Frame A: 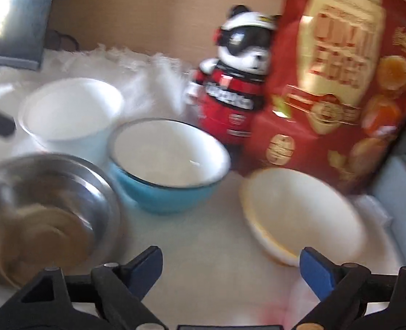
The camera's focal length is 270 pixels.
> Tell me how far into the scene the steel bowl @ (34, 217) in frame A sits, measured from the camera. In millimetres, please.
Roughly 258 millimetres.
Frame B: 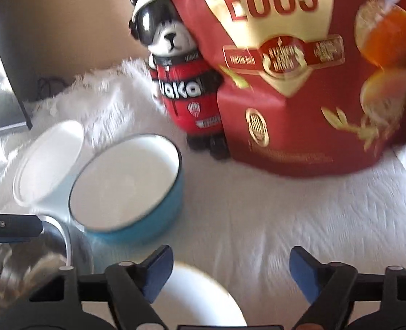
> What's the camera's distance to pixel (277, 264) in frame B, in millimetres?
Roughly 245 millimetres.
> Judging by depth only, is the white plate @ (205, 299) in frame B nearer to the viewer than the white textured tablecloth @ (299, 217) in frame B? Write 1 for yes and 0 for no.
1
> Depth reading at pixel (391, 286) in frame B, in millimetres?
Roughly 58 millimetres.
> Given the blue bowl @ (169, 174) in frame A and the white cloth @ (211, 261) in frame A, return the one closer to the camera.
The white cloth.
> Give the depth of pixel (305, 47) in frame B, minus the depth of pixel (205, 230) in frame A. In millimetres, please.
-118 millimetres.
